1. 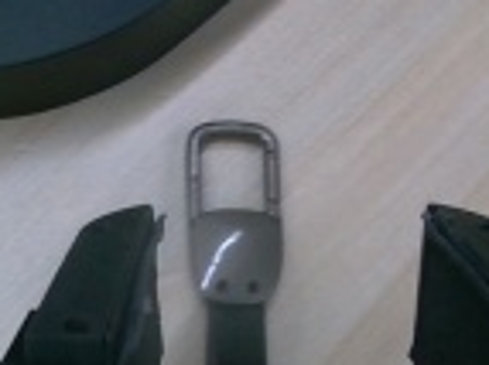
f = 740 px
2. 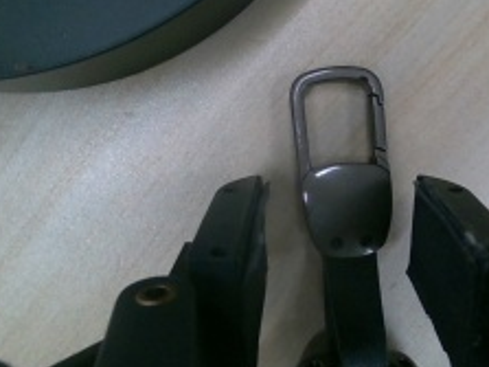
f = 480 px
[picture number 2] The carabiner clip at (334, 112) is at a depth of 11.1 cm.
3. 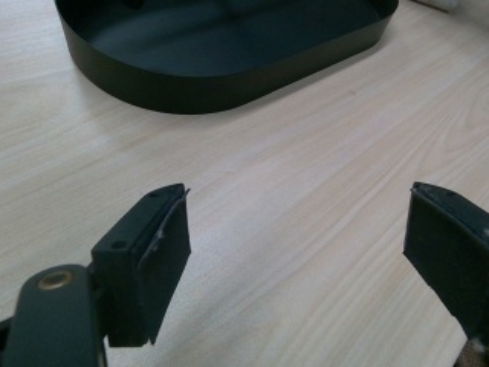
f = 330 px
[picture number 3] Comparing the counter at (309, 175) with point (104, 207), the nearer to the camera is point (104, 207).
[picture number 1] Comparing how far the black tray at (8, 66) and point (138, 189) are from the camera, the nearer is the black tray at (8, 66).
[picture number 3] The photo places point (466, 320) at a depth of 7.2 cm.
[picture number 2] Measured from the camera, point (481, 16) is 10.8 cm away.
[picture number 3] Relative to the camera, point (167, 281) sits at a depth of 8.7 cm.
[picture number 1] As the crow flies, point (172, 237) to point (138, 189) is 1.3 cm.
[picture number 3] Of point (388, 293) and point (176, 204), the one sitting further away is point (388, 293).
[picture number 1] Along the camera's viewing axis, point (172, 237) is 16.7 cm out.
